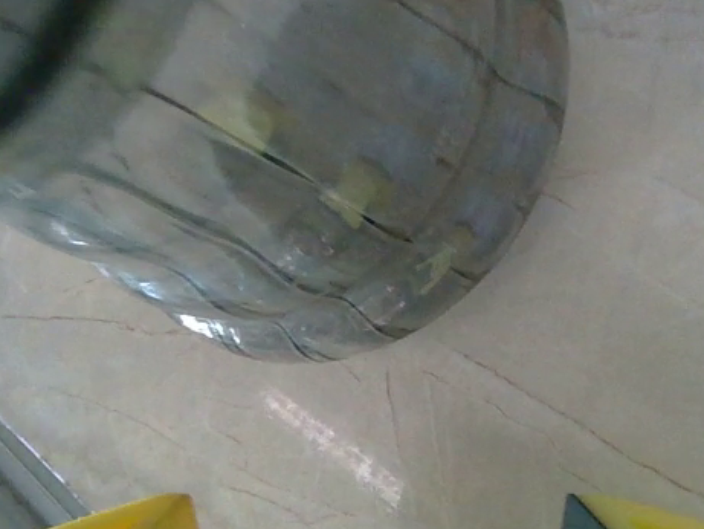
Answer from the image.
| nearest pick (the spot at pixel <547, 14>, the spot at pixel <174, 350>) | spot at pixel <547, 14> |
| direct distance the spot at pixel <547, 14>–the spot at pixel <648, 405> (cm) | 7.3 |
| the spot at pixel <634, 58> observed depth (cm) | 11.9 |
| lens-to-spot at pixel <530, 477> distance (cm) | 11.7 |
